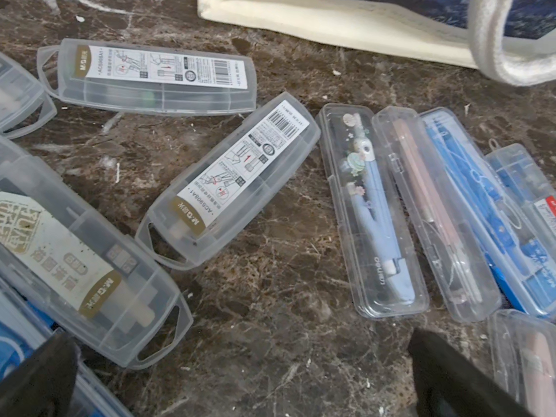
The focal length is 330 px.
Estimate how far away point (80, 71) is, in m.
0.202
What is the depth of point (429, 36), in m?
0.288
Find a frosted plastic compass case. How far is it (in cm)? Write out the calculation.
Location: (389, 292)
Opposite edges: (344, 105), (394, 316)
Apparent span = √((394 - 344)² + (316 - 105)²) = 217 px
True span ≈ 13.6 cm
Distance from the camera = focal length · true span / apparent span = 330 · 13.6 / 217 = 20.7 cm
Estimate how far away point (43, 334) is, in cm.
14.8
